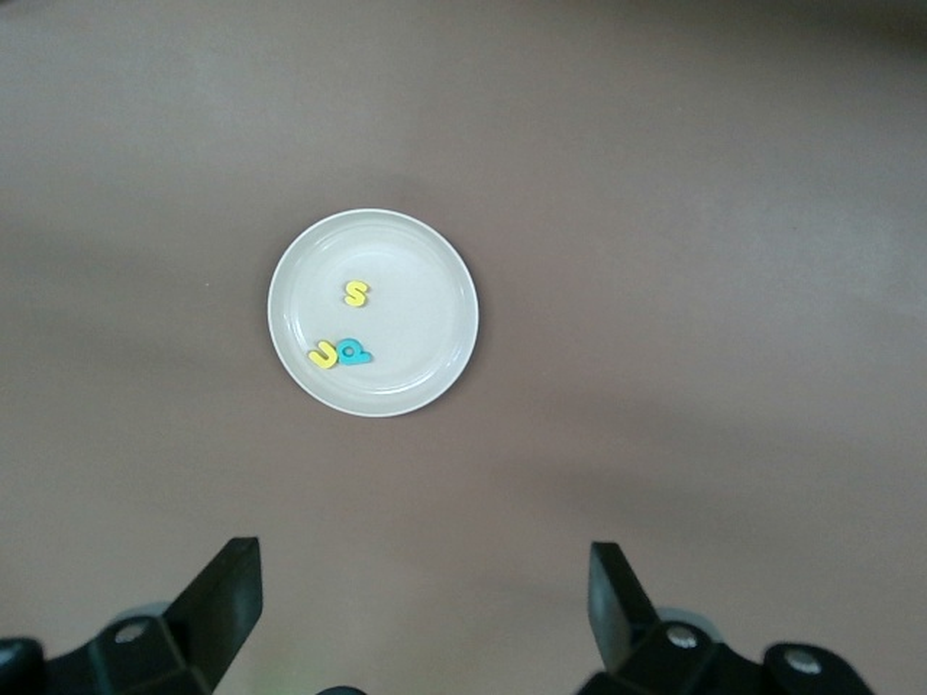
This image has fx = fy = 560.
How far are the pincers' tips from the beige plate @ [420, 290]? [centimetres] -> 40.0 cm
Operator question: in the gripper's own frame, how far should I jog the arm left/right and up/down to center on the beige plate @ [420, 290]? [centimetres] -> 3.1 cm left and 7.3 cm up
